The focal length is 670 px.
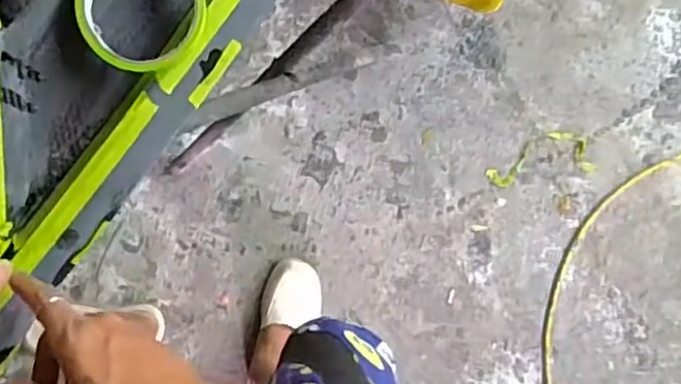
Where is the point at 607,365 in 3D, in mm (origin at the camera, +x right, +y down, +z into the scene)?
(524, 340, 1412)

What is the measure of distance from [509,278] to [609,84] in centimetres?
46.2

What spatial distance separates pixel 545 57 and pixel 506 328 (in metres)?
0.56

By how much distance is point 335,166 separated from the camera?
135.2 cm

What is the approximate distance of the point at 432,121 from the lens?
4.529ft

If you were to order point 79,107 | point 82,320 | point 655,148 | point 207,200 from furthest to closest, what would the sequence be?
point 655,148, point 207,200, point 79,107, point 82,320

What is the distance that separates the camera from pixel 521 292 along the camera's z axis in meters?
1.39

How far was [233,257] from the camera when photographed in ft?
4.35

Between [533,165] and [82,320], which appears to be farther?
[533,165]

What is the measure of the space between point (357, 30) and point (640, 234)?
2.365ft

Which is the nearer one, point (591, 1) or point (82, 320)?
point (82, 320)

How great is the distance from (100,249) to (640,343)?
1.10 m

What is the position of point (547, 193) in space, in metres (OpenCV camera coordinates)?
(0.417, -0.002, 1.409)

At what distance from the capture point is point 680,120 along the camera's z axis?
1.46 m

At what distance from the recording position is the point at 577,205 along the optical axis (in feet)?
4.63

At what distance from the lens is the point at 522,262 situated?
4.588ft

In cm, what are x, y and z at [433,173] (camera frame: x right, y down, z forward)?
(18.4, -4.1, 137.3)

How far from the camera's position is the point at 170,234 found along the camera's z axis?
1310 millimetres

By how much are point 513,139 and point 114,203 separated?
105.1 centimetres

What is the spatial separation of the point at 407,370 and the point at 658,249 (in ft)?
1.90

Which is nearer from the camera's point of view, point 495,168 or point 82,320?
point 82,320

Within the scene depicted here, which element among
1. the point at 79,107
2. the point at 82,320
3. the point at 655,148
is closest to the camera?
the point at 82,320

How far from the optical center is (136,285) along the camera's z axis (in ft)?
4.28
